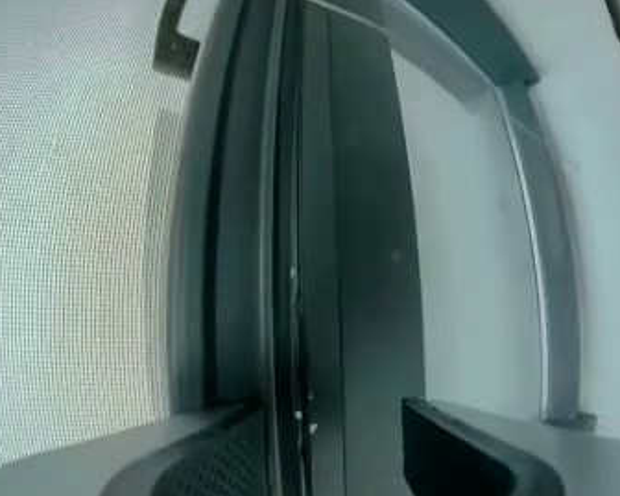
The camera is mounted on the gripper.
The camera sees the point at (89, 362) at a depth of 12.1 centimeters.
A string stretched from the point at (563, 137) to the point at (126, 100) would measure 84.5 centimeters.
Looking at the point at (526, 275) and the point at (248, 283), the one further back is the point at (526, 275).
A string stretched from the point at (526, 275) to the point at (534, 292) would measure 4.7 centimeters.
